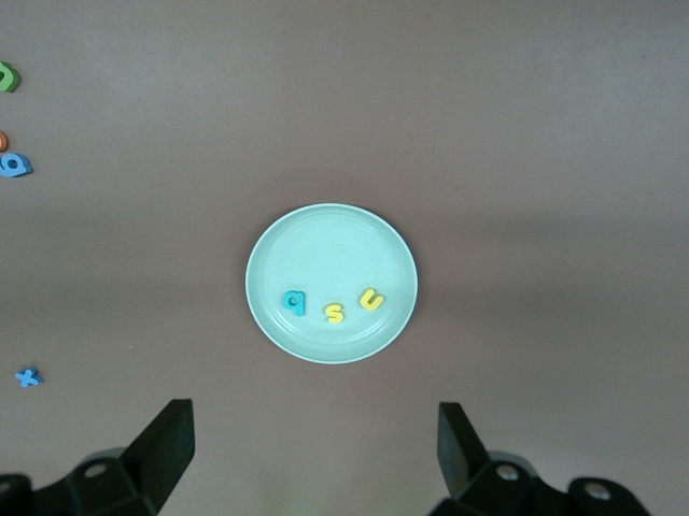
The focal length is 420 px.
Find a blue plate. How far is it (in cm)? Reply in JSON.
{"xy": [326, 257], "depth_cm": 49.5}
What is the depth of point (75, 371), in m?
0.548
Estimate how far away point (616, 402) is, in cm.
54.9
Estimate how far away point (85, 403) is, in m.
0.564
